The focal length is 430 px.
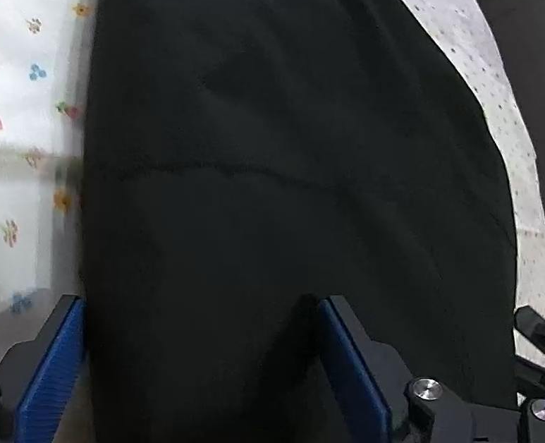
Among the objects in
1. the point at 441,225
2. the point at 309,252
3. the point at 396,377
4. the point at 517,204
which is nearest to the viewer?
the point at 396,377

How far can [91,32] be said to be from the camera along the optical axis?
13.8cm

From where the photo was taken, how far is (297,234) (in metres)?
0.135

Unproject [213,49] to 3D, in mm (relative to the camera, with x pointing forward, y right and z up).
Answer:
(132, -18, 56)

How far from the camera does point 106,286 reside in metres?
0.104

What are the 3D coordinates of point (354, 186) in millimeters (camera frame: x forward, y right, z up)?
(159, 31, 13)

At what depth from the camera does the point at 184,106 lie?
0.120m

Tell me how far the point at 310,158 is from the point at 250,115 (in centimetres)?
2.7

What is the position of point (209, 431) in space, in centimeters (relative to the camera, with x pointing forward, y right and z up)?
(10.4, -1.5, -5.5)

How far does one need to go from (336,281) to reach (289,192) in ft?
0.109

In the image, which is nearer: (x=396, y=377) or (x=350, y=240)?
(x=396, y=377)

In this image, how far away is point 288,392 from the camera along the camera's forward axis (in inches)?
4.71

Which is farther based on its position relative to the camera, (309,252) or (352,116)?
(352,116)

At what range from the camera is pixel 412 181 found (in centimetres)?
18.6

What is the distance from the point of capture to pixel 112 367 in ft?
0.328

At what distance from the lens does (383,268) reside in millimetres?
159

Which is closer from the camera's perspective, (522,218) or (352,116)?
(352,116)

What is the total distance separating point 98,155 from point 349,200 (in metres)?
0.088

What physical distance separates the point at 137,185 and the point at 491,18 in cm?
178.4

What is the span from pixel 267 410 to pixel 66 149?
9.9 cm

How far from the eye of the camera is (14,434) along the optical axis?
59 mm

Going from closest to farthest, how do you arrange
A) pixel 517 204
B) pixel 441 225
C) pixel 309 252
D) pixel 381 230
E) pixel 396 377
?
pixel 396 377
pixel 309 252
pixel 381 230
pixel 441 225
pixel 517 204

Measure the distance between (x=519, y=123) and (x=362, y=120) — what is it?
0.522m
